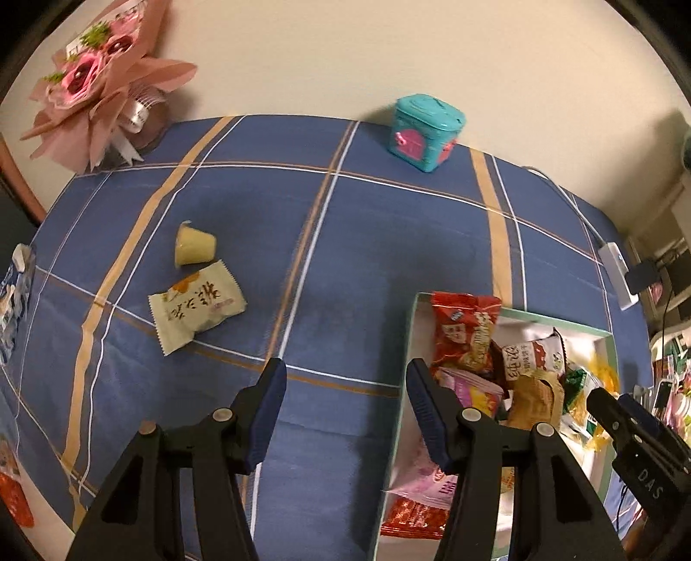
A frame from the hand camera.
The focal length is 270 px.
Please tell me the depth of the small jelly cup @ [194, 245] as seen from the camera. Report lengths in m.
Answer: 0.218
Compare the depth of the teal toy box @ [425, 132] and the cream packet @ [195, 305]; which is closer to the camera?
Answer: cream packet
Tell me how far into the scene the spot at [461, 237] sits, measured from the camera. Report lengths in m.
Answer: 0.270
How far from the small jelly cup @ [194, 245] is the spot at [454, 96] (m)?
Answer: 0.409
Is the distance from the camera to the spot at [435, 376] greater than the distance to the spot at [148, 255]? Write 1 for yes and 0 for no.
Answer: 0
